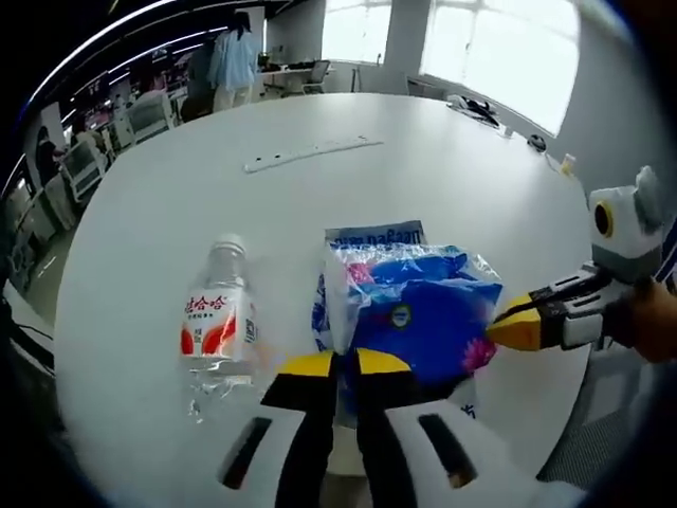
Work out how far the spot at pixel (180,170) is from the camera's viewpoint. In inches, please. A rough figure will do. -> 13 in
Estimate the distance from the camera to the spot at pixel (161,230). In inches, please. A rough figure will do. -> 9 in
nearer the camera? the spot at pixel (494,254) or the spot at pixel (318,70) -> The spot at pixel (494,254)
Tell me the distance between the camera and the spot at pixel (523,224). In inches, please. A rough figure will do. -> 12 in
